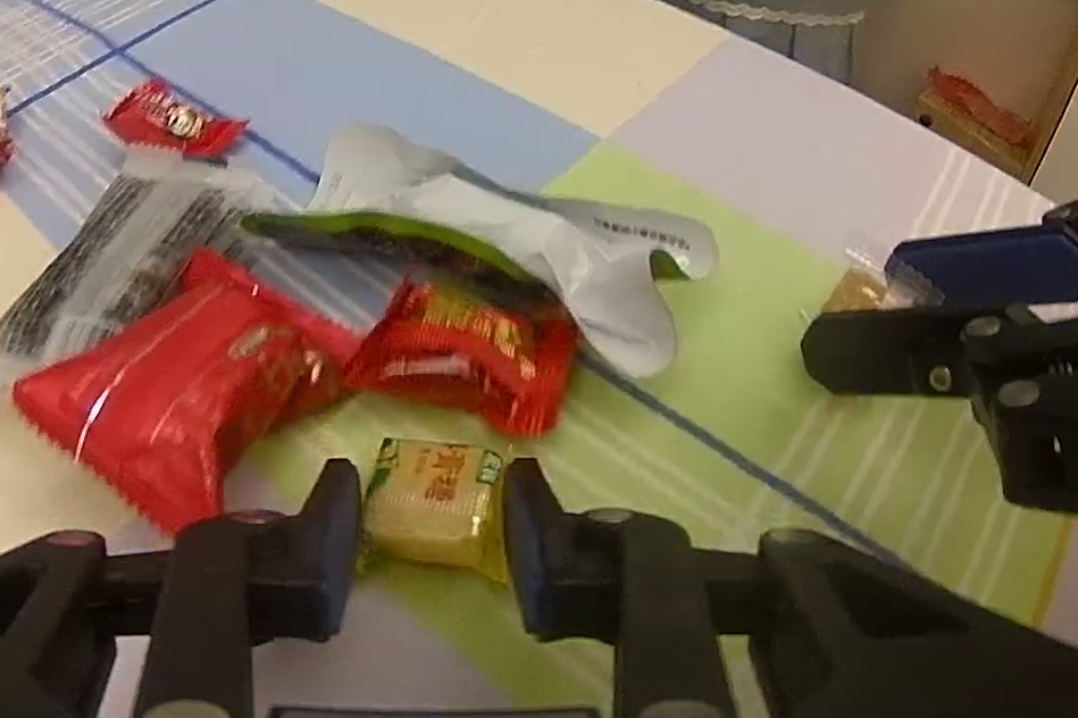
[request] With a gradient filter shading the upper part of the frame, which of the yellow-green snack packet near 431,517 or the smaller red packet near 470,352 receives heavier shading? Format: JSON
[reply] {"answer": "the smaller red packet"}
[request] Poking the large red packet near 186,392 so it moves toward the image's vertical centre line: left or right side? Format: JSON
[reply] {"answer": "left"}
[request] To hide the dark seed bar, which half of the photo should you cover, the right or left? Format: JSON
[reply] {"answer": "left"}
[request] Would shifting the smaller red packet near 470,352 to the left, in the camera's view, reduce its clearance from the dark seed bar? Format: JSON
[reply] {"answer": "yes"}
[request] In 'from the camera, the silver-green pouch is on the ___ of the large red packet near 186,392', which option is incorrect, left or right? Format: JSON
[reply] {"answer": "left"}
